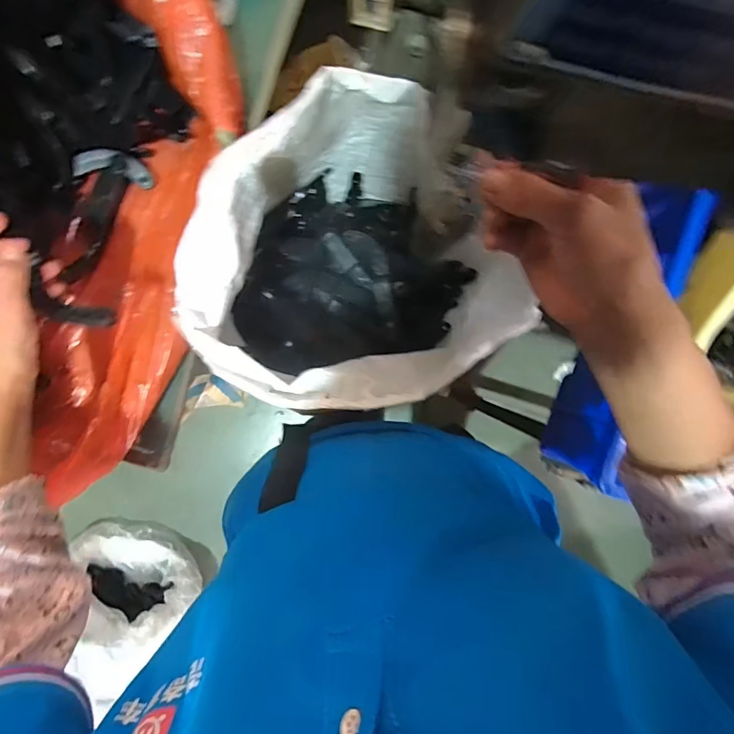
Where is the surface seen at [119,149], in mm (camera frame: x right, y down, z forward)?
(-276, -241, 500)

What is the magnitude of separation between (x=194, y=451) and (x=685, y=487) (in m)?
1.384

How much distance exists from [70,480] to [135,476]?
41.48 inches

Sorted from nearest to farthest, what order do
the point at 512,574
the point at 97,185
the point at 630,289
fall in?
the point at 512,574 < the point at 630,289 < the point at 97,185

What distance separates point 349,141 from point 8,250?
0.434 meters

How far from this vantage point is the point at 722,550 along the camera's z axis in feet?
0.889

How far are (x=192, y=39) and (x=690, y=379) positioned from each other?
50.8 cm

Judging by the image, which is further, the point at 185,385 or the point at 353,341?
the point at 353,341

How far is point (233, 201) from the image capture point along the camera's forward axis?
0.445 metres

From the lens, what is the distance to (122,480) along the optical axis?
1.388m

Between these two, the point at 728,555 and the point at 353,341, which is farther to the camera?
the point at 353,341

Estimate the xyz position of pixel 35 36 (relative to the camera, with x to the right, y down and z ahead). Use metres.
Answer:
(-0.307, -0.304, 0.417)

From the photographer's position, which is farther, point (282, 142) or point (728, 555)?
point (282, 142)

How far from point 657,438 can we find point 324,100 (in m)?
0.455

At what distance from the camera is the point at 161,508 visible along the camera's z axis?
1.416m

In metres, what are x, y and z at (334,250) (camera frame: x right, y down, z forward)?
(-0.051, -0.180, 0.705)

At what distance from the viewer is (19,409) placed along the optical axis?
378mm

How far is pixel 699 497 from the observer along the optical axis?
0.265 m

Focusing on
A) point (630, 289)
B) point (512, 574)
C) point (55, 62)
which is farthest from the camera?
point (55, 62)

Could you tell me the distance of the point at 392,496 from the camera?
0.331m

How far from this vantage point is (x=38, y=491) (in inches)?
14.79

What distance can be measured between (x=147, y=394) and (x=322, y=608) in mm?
378

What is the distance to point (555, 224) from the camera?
25.7 centimetres
